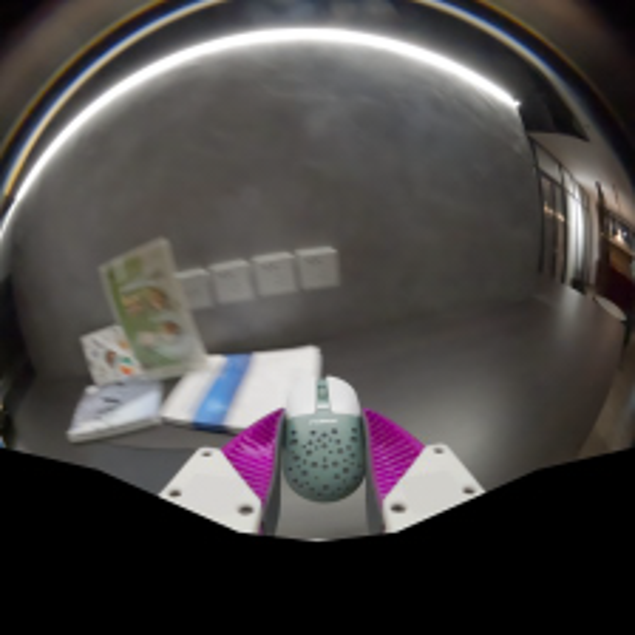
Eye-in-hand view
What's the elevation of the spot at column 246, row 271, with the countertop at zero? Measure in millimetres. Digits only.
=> 207
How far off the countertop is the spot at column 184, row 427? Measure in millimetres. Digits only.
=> 0
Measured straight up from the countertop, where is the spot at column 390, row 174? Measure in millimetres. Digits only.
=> 409
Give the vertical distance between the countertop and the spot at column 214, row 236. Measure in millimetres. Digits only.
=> 299
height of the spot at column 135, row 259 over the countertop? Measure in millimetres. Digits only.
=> 301
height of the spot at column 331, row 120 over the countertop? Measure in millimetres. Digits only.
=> 553
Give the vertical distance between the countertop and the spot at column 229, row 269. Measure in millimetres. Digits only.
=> 219
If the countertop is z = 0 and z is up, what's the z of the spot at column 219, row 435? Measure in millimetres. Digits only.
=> 0
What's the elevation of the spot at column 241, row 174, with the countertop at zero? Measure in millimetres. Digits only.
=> 430
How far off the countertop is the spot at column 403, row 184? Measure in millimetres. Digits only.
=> 384
